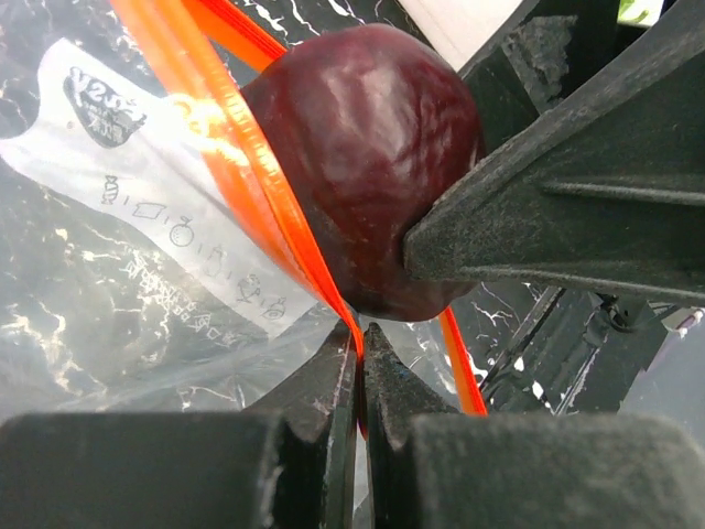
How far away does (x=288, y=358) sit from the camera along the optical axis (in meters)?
0.352

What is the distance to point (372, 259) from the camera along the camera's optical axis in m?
0.113

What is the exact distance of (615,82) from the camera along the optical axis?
8.8 cm

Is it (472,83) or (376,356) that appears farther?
(472,83)

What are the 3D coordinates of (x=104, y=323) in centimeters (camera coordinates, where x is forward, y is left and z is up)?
(31.4, 16.2, -3.8)

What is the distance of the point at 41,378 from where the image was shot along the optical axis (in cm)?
29.3

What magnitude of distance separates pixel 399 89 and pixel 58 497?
3.76 inches

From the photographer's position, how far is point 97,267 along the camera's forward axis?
32.0 cm

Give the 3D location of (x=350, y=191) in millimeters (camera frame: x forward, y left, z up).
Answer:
(105, 0, 16)

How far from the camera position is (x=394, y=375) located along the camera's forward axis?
0.317 ft

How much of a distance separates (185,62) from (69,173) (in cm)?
28.8

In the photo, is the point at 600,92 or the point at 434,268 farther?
the point at 434,268

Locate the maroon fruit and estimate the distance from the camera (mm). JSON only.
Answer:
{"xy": [376, 154], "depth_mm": 103}

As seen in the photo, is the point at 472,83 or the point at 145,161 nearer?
the point at 472,83

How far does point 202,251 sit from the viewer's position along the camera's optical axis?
34.8cm

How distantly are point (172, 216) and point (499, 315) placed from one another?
289 millimetres

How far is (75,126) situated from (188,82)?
11.85 inches

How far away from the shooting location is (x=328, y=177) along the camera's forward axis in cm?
10.5
